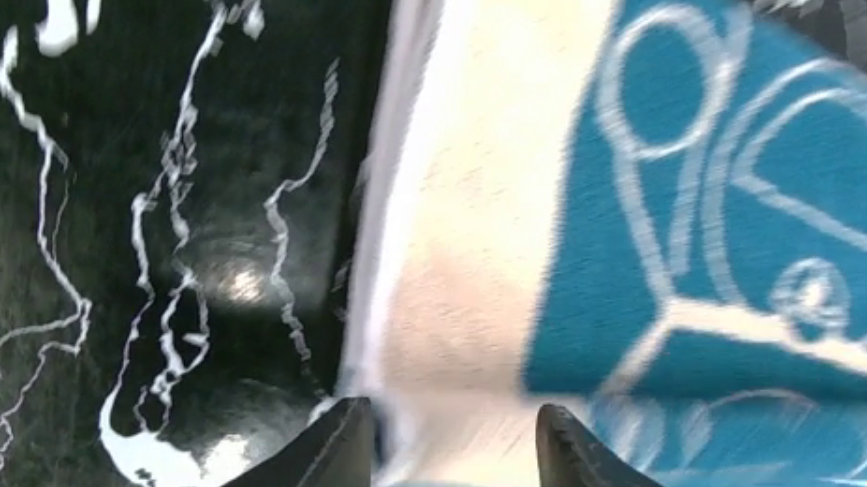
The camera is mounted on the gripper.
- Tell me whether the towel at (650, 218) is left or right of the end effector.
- Going by the photo, right.
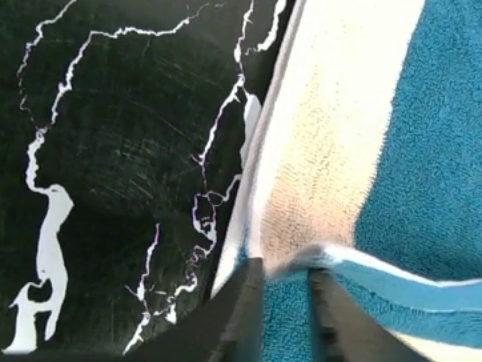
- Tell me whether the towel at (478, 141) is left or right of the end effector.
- Going by the photo, right.
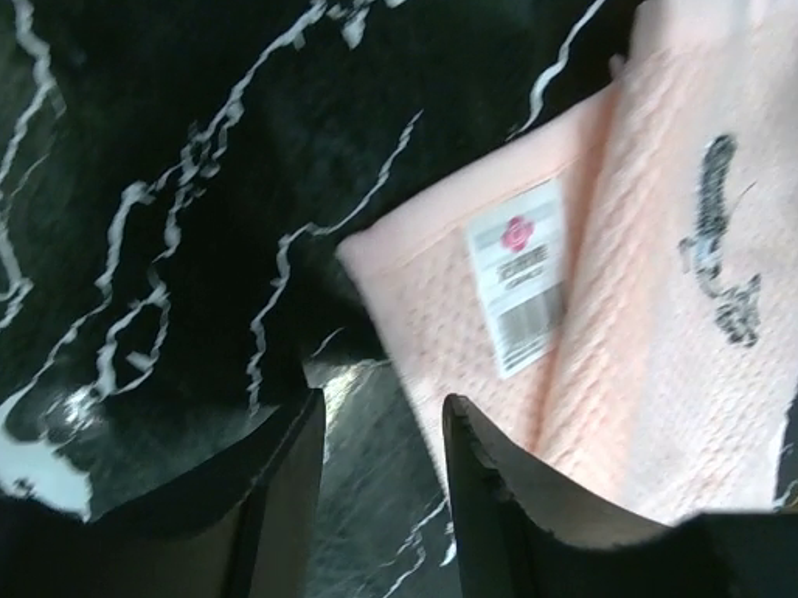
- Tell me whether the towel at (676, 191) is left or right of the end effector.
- Going by the photo, right.
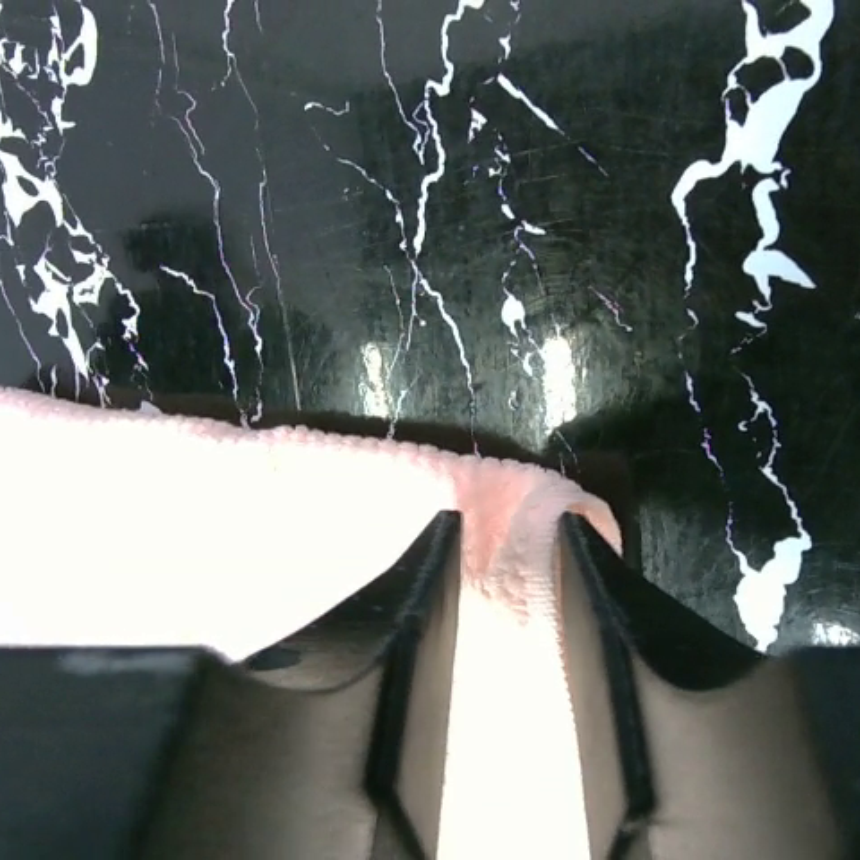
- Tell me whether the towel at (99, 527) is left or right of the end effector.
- Going by the photo, left.
